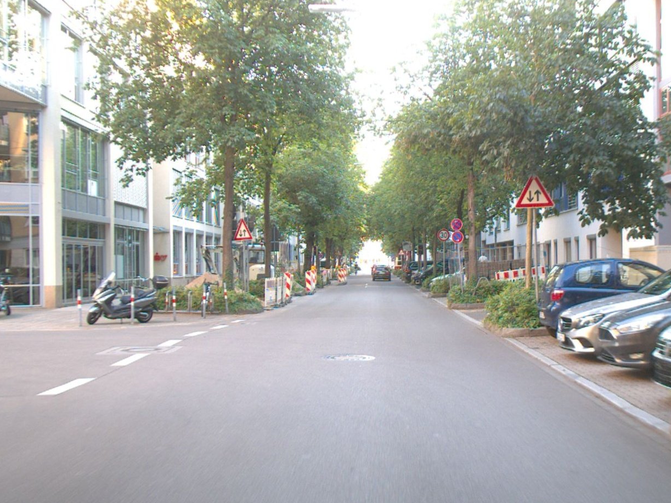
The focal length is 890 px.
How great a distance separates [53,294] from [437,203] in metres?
26.2

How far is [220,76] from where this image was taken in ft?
84.3

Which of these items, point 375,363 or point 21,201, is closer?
point 375,363

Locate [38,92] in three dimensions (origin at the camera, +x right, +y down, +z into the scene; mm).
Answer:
(-9815, -5018, 29962)

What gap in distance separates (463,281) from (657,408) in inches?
1088

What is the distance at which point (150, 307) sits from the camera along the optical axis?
82.7 ft

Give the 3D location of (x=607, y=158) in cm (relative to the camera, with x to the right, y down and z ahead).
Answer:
(550, -181, 1769)

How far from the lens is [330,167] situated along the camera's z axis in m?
55.2

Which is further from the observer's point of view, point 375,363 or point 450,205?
point 450,205

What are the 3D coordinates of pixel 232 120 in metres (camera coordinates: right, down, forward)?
(-3.49, -4.27, 30.58)

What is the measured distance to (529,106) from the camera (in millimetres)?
17684

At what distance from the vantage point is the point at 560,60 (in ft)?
58.7

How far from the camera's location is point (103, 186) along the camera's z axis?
37190 mm

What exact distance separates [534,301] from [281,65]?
11965mm

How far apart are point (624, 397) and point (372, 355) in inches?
204

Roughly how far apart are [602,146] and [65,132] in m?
21.1

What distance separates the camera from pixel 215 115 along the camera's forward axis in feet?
85.7

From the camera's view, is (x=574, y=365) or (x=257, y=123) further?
(x=257, y=123)

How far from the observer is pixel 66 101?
105 feet

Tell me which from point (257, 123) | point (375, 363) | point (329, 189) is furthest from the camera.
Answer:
point (329, 189)

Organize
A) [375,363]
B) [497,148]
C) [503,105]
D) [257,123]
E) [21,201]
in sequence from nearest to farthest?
1. [375,363]
2. [503,105]
3. [497,148]
4. [257,123]
5. [21,201]

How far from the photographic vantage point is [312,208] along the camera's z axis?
183ft

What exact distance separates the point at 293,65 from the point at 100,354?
13.2m
